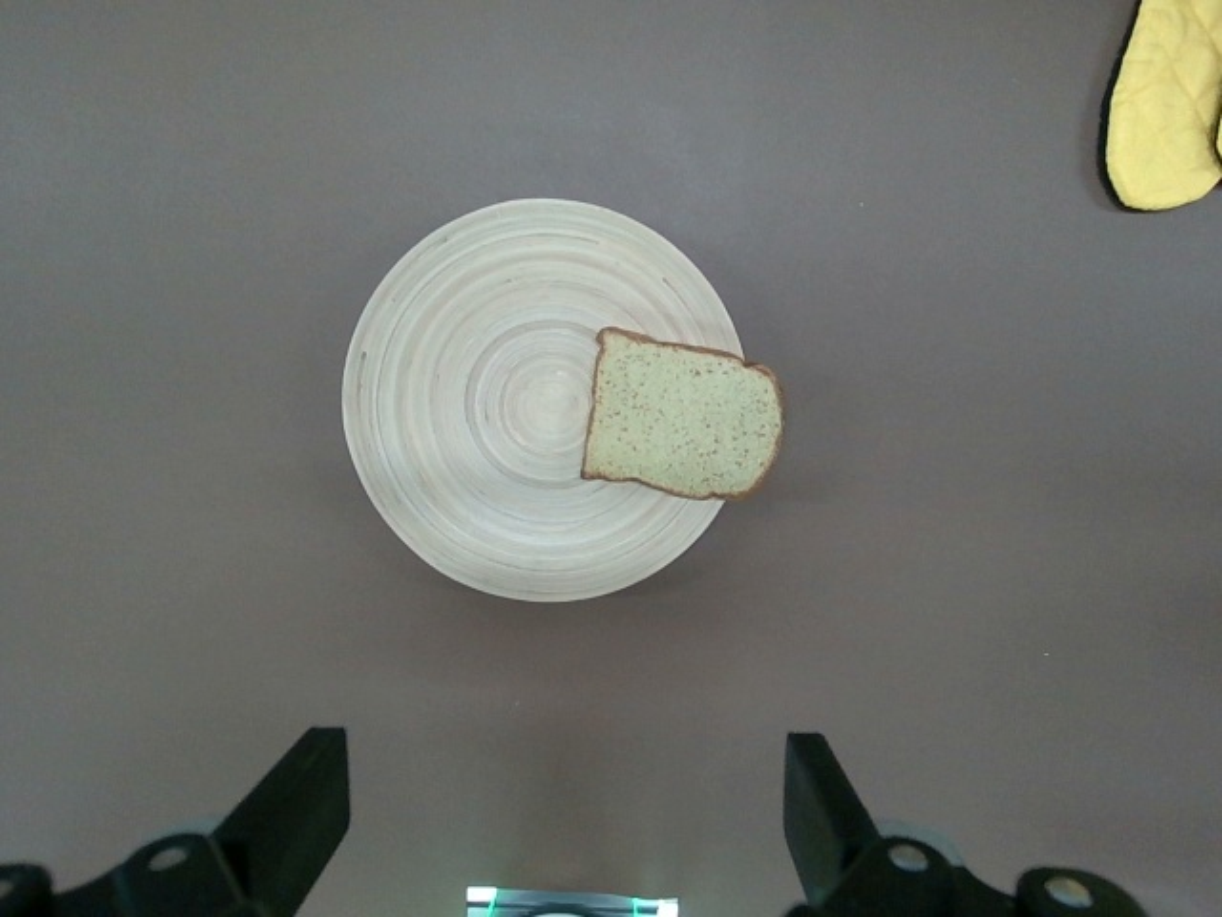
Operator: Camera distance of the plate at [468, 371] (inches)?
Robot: 22in
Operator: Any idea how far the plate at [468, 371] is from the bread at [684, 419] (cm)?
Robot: 17cm
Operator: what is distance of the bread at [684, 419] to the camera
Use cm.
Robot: 54cm
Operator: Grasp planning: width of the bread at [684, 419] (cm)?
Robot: 14cm
